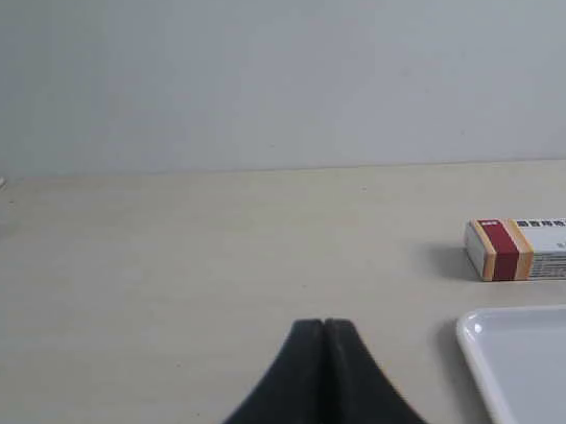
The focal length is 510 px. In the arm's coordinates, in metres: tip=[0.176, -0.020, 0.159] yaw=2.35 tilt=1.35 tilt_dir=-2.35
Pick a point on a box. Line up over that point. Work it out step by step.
Box: at (544, 249)
Where the gripper would land: below the image
Offset right in the image: about 0.193 m
Offset up in the image: about 0.296 m
Image right, in the arm's axes = (cos(yaw), sin(yaw)) = (cos(2.35), sin(2.35)) = (-0.703, 0.711)
Image up, in the arm's axes = (-sin(yaw), cos(yaw)) = (-0.711, -0.703)
Move = offset right * image right + offset up * image up = 0.193 * (-0.703, 0.711) + 0.296 * (-0.711, -0.703) = (-0.346, -0.071) m
Target = tip + move = (0.176, -0.020) + (-0.346, -0.071) = (-0.170, -0.091) m
Length of the move = sqrt((-0.346)^2 + (-0.071)^2) = 0.353 m
Lined up already (within 0.02 m)? 0.353 >= 0.02, so no
